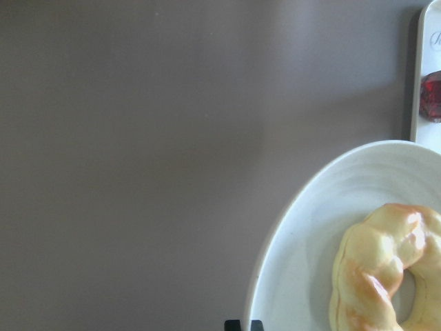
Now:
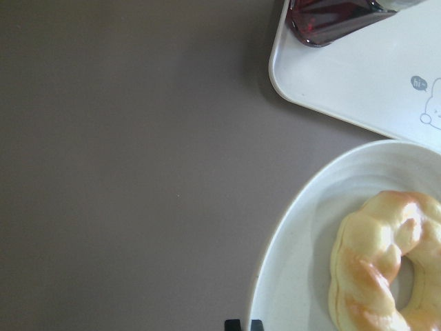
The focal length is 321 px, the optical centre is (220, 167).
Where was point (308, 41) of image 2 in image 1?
out of view
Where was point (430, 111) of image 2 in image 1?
out of view
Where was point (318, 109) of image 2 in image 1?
out of view
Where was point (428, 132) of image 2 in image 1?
out of view
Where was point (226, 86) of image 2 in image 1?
hidden
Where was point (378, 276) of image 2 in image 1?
moved
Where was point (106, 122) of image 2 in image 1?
hidden
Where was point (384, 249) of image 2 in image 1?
moved
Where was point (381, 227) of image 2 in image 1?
moved
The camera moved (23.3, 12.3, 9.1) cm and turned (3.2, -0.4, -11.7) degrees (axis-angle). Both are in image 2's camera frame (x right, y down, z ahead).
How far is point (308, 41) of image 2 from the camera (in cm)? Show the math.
In image 1: out of view, so can't triangulate
Estimated depth ≈ 32.4 cm
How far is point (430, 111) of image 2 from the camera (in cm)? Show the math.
In image 1: out of view, so can't triangulate
Estimated depth ≈ 39.8 cm
